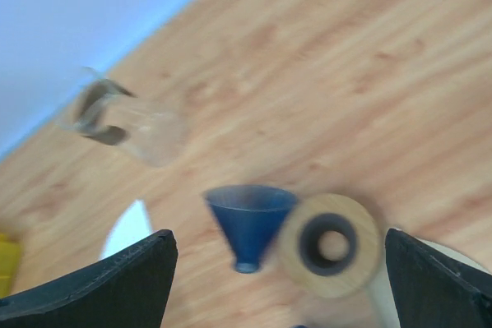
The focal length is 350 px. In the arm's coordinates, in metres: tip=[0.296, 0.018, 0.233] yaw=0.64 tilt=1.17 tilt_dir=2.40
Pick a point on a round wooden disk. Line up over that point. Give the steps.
Round wooden disk: pixel (336, 285)
Where the gripper would land: (363, 263)
Gap right in the image: about -0.026 m
Gap up in the image: about -0.020 m
Image right, in the arm's axes = (cos(yaw), sin(yaw)) = (cos(0.64), sin(0.64)) = (0.802, 0.597)
Image up, in the arm's axes = (-sin(yaw), cos(yaw)) = (-0.597, 0.802)
Move = gap right * image right + gap up * image up = -0.026 * (0.802, 0.597) + (-0.020) * (-0.597, 0.802) = (-0.009, -0.032) m
Goal = tip + move = (0.296, 0.018) + (-0.009, -0.032) = (0.287, -0.014) m
Distance to move = sqrt((-0.009)^2 + (-0.032)^2) = 0.033 m
Already lined up (within 0.02 m)? 0.033 >= 0.02, so no
